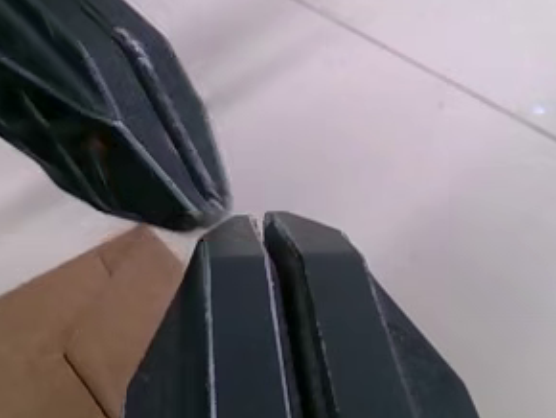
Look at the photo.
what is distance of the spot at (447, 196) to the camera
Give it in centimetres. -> 25.3 centimetres
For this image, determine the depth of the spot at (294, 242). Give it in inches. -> 3.5 inches
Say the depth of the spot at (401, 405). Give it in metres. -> 0.065 metres
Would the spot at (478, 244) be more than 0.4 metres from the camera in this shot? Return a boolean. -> False
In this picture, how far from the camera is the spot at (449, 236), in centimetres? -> 24.1 centimetres
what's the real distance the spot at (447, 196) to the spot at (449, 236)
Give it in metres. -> 0.018 metres
